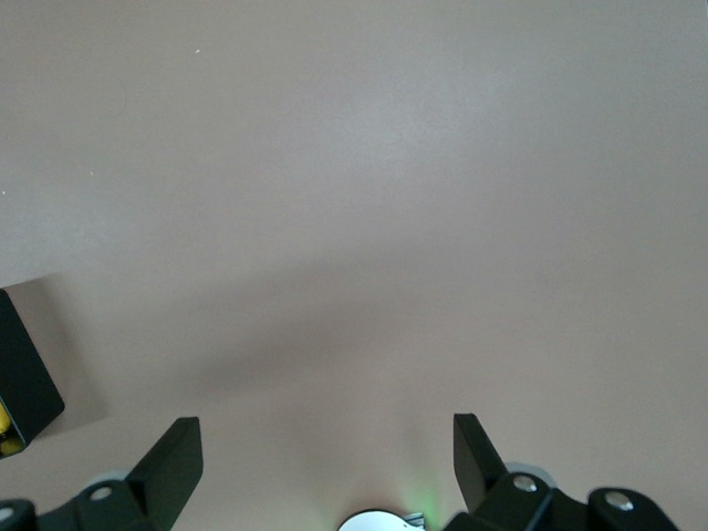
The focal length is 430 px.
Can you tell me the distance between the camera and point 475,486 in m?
0.123

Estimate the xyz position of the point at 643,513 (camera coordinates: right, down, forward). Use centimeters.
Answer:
(6.1, 5.3, 9.1)

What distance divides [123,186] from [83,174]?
6.1 centimetres

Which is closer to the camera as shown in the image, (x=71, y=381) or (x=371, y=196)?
(x=371, y=196)

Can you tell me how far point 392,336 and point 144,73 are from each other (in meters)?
0.535

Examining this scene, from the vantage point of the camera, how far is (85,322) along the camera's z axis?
67.8cm

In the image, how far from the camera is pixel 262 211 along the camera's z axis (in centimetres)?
64.5

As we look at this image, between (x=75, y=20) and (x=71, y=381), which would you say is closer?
(x=75, y=20)

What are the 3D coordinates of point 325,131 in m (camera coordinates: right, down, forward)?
(-0.045, -0.198, 0.623)

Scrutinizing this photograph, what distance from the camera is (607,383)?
0.695m

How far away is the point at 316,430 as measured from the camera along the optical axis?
0.711 m

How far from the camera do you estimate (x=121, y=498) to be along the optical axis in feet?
0.334

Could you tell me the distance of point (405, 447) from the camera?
0.717m

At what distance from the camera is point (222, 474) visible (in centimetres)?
72.7

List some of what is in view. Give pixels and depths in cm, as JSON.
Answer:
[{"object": "box", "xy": [24, 382], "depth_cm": 64.0}]

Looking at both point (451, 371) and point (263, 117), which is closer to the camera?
point (263, 117)

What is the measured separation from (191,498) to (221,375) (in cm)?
23.8

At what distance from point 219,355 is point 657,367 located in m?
0.710
